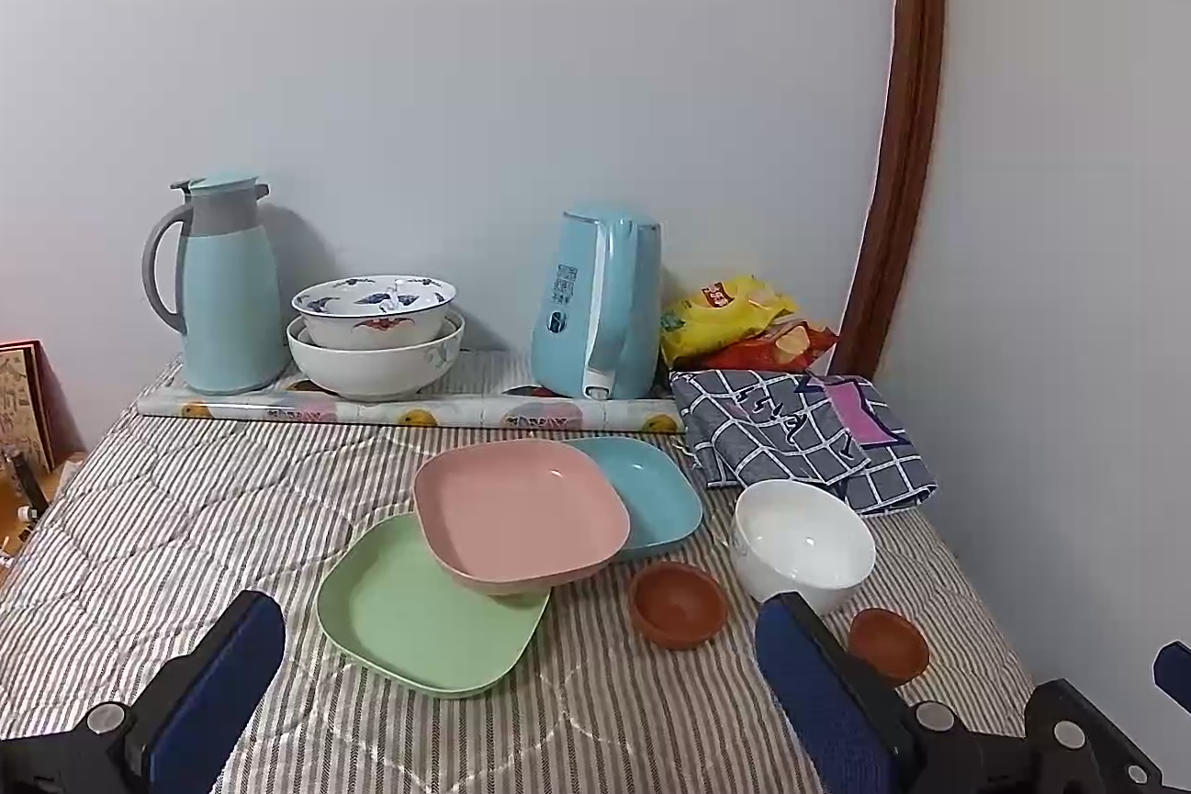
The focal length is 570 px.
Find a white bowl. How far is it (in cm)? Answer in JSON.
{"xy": [370, 374], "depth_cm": 53.2}
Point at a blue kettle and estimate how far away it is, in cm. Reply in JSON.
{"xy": [594, 346], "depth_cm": 53.4}
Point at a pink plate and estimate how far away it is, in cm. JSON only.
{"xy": [512, 516], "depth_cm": 41.4}
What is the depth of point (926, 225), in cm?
59.2
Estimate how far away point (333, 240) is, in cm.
63.9
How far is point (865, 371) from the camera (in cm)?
75.3
